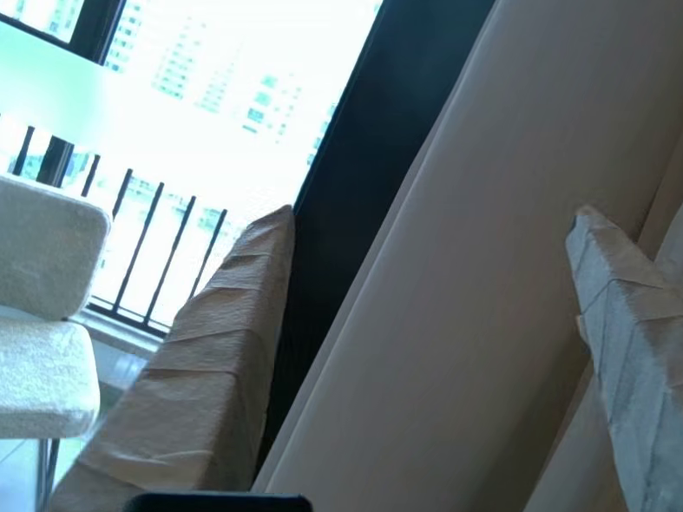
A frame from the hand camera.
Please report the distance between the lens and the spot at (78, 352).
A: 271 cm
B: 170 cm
B
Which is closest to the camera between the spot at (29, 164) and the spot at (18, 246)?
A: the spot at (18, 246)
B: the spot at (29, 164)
A
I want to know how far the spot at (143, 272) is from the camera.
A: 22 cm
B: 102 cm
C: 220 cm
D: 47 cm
C
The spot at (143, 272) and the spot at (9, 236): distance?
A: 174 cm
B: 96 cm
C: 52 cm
C
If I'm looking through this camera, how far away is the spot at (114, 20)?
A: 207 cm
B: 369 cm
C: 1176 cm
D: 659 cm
A
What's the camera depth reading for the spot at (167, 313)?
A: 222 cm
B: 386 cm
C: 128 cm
A
